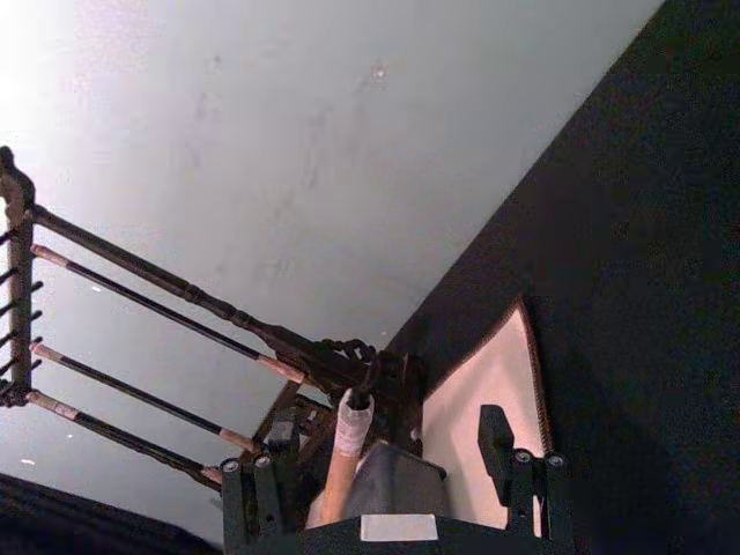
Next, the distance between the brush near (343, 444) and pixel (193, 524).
About 99.6 cm.
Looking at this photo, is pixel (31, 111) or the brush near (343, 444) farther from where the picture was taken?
Pixel (31, 111).
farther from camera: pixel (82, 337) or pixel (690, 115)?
Pixel (82, 337).
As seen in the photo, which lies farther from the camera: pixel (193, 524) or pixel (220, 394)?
Pixel (193, 524).
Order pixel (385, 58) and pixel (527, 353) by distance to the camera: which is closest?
Pixel (527, 353).
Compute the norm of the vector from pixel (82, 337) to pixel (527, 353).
About 64.1 cm.
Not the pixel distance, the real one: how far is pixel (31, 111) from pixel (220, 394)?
About 43.5 cm.
